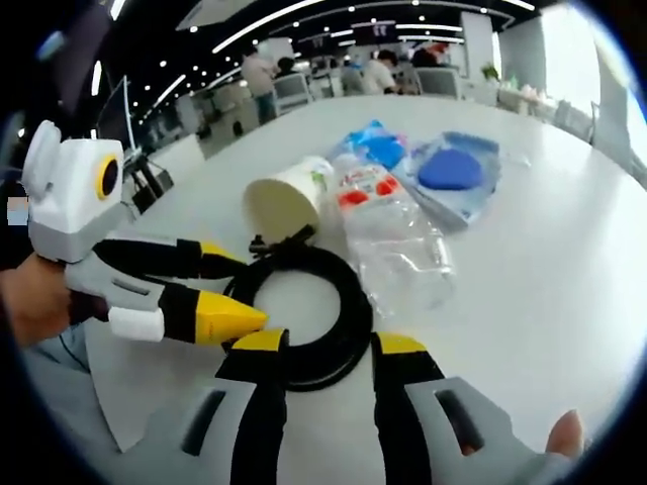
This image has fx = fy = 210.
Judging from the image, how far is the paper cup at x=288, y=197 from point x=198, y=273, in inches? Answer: 3.7 in
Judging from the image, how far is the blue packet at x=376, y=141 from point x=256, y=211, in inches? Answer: 7.8 in
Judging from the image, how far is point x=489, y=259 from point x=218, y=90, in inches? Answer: 217.7 in
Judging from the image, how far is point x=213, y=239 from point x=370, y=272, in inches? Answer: 7.6 in
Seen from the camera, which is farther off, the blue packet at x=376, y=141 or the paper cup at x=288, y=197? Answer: The blue packet
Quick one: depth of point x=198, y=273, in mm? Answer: 147 mm
